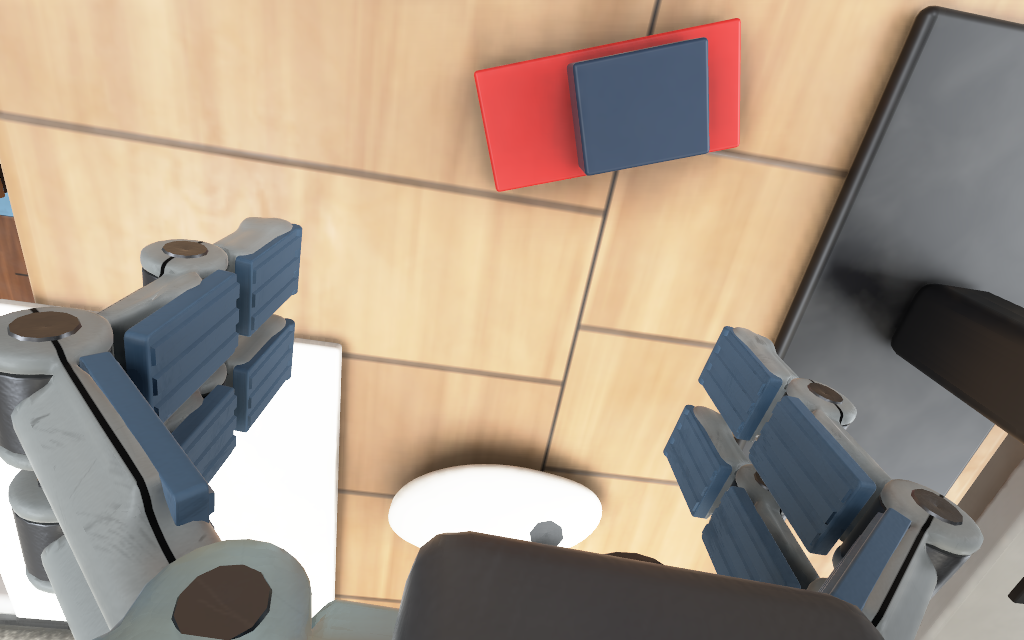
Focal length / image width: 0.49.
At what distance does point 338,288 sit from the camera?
323 mm

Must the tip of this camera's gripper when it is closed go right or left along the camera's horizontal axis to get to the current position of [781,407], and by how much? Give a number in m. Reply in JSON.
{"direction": "right", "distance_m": 0.063}

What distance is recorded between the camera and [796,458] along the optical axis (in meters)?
0.109

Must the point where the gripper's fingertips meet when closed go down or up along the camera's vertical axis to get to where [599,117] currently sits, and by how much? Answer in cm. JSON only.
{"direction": "up", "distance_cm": 10.3}

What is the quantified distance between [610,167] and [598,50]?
5.7cm

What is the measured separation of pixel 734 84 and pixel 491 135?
12.3cm

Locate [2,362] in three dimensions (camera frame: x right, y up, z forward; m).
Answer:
(-0.066, -0.006, 0.067)

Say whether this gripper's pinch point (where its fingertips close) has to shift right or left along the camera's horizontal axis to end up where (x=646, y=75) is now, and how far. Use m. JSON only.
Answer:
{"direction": "right", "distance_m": 0.063}

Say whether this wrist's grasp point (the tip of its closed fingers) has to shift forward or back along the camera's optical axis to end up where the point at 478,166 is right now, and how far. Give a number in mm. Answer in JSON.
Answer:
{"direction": "forward", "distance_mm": 144}

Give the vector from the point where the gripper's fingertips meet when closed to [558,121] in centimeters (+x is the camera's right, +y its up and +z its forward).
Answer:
(2.6, 11.0, 11.4)

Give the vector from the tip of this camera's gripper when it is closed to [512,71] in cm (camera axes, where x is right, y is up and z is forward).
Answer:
(0.3, 13.1, 10.4)

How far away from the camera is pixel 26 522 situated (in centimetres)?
8.0

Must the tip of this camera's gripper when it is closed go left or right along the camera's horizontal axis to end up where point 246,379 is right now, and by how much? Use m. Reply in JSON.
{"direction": "left", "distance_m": 0.060}

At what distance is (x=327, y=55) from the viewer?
10.54 inches

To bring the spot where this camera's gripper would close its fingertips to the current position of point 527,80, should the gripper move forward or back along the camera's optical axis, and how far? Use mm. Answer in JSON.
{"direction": "forward", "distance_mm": 105}

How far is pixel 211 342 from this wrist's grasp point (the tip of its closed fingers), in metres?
0.075

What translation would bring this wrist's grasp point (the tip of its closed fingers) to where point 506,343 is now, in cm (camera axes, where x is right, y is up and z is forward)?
(-0.1, -0.6, 19.4)

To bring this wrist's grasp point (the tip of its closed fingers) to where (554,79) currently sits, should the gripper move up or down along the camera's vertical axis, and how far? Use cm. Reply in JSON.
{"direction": "up", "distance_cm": 12.8}

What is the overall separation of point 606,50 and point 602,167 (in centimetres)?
5.7

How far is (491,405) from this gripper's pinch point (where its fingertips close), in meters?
0.221
